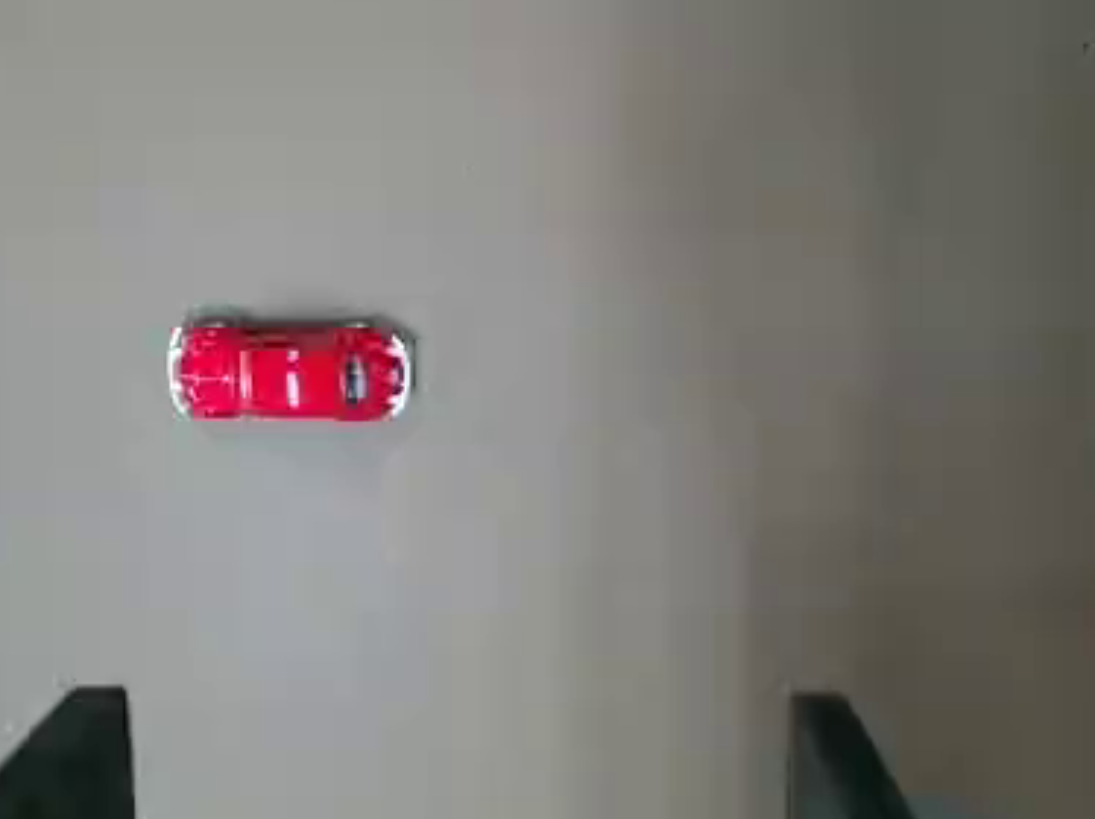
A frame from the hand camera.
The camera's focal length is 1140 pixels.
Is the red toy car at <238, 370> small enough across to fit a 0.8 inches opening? No
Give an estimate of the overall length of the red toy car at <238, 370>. Around 4.5 inches long.
